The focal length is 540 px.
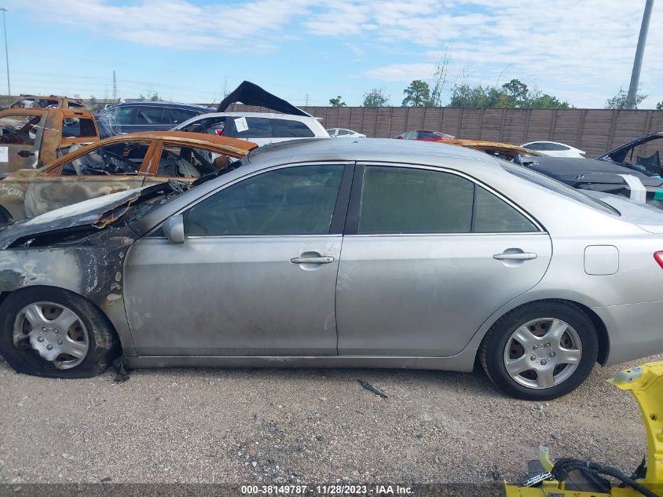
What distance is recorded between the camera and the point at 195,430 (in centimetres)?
305

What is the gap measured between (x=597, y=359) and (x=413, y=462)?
4.84 ft

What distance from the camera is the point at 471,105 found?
1597 inches

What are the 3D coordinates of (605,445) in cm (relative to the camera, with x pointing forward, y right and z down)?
(301, 153, 110)

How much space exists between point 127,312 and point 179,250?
0.52 meters

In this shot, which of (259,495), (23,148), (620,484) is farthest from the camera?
(23,148)

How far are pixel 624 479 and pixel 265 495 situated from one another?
1557 millimetres

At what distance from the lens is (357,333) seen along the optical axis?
3.33 meters

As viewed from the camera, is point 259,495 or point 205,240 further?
point 205,240

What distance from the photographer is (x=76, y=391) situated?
11.2ft

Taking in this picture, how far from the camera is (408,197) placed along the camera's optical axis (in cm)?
336

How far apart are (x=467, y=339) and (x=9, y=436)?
268 cm

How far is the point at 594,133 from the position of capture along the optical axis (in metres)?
27.2

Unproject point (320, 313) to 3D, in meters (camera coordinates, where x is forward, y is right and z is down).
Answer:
(3.27, -0.06, 0.40)

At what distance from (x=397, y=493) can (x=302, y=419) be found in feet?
2.52

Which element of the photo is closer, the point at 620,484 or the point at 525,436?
the point at 620,484

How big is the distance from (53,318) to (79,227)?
2.00ft

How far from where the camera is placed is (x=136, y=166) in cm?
656

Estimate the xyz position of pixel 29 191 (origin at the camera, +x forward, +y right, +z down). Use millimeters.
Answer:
(6126, -3439, -653)

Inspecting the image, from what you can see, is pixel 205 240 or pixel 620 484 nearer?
pixel 620 484

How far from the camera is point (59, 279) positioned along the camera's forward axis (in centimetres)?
333

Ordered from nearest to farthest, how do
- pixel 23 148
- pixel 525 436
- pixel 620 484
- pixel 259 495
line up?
1. pixel 620 484
2. pixel 259 495
3. pixel 525 436
4. pixel 23 148

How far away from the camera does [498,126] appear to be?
98.1 ft
